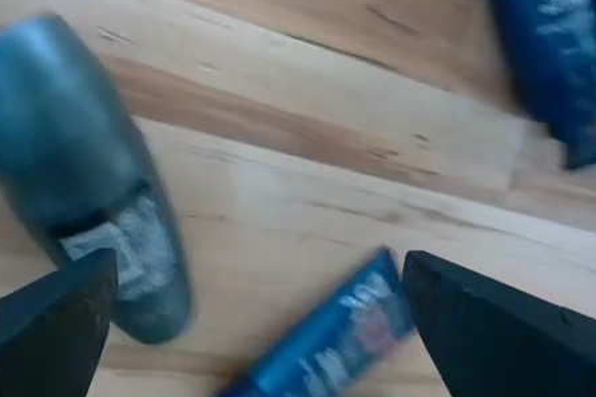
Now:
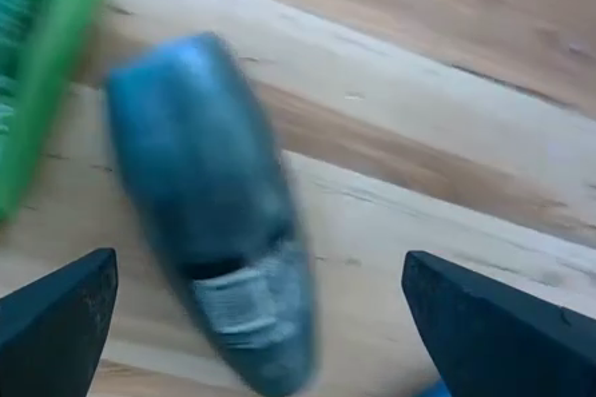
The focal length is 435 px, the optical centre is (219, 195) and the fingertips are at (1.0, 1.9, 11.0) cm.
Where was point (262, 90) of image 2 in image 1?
[117, 64]
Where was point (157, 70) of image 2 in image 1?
[0, 47]
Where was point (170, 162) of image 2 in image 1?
[22, 133]
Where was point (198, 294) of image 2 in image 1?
[66, 252]
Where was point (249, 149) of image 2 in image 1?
[98, 116]
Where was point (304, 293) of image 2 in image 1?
[168, 246]
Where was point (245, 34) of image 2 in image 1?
[98, 13]
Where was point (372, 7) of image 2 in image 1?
out of view
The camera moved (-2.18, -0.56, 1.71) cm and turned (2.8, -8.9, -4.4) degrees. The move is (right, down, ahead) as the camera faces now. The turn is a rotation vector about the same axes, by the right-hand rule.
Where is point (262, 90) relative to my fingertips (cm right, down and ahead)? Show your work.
Match in image 1: (117, 64)
Lens distortion: small
Corrected for the turn = (117, 64) rotated by (-2.8, 8.9, 4.4) degrees = (196, 85)
Parallax in x = 196 - 262 = -66 px
Pixels from centre = 196 - 219 = -23 px
Depth = (focal length * move right - pixels from centre * move ahead) / parallax = (435 * (-2.18) - (-23) * 1.71) / (-66) = (-948.3 - (-39.33)) / (-66) = -908.97 / (-66) = 13.8 cm
Right of the camera = (x - centre x) * depth / focal length = (262 - 219) * 13.8 / 435 = 1.4 cm
Down from the camera = (y - centre y) * depth / focal length = (90 - 195) * 13.8 / 435 = -3.3 cm
Offset = (right, down, depth) - fingertips = (1.4, -3.3, 13.8) - (1.0, 1.9, 11.0) = (0.4, -5.2, 2.8) cm
Is that point where the fingertips would close? no
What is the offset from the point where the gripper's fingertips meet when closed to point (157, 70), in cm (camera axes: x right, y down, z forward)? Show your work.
Match in image 1: (0, 47)
Lens distortion: small
Corrected for the turn = (0, 47) rotated by (-2.8, 8.9, 4.4) degrees = (92, 66)
Parallax in x = 92 - 157 = -65 px
Pixels from centre = 92 - 219 = -127 px
Depth = (focal length * move right - pixels from centre * move ahead) / parallax = (435 * (-2.18) - (-127) * 1.71) / (-65) = (-948.3 - (-217.17)) / (-65) = -731.13 / (-65) = 11.2 cm
Right of the camera = (x - centre x) * depth / focal length = (157 - 219) * 11.2 / 435 = -1.6 cm
Down from the camera = (y - centre y) * depth / focal length = (70 - 195) * 11.2 / 435 = -3.2 cm
Offset = (right, down, depth) - fingertips = (-1.6, -3.2, 11.2) - (1.0, 1.9, 11.0) = (-2.6, -5.1, 0.2) cm
Is that point where the fingertips would close? no
